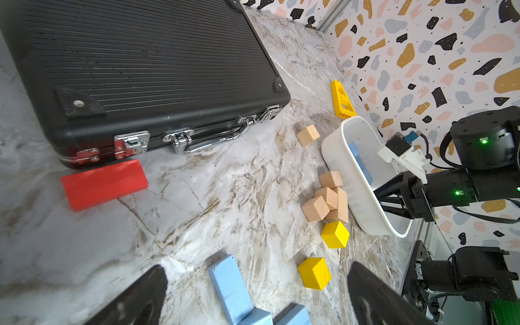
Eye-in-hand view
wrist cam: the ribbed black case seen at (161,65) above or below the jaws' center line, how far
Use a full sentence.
Seen from the wrist camera, the ribbed black case sits off the gripper axis vertically, at 3.6 in up.
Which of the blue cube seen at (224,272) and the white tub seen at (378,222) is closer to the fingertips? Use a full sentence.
Of the white tub and the blue cube seen at (224,272), the one the claw is nearest to is the blue cube.
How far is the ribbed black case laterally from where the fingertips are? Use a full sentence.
The left/right displacement of the ribbed black case relative to the tool tip is 4.0 in left.
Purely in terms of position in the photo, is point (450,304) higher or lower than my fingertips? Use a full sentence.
Point (450,304) is lower in the photo.
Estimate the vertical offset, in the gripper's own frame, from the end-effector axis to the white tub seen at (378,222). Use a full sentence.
In the tool frame, the vertical correction needed to align with the white tub seen at (378,222) is 6.2 in down.
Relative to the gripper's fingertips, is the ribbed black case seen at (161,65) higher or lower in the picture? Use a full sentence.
The ribbed black case seen at (161,65) is higher in the picture.
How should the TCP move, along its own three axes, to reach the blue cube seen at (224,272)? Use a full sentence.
In the end effector's own frame, reaching the blue cube seen at (224,272) takes a move of 1.4 in left, 3.9 in down and 2.8 in forward.
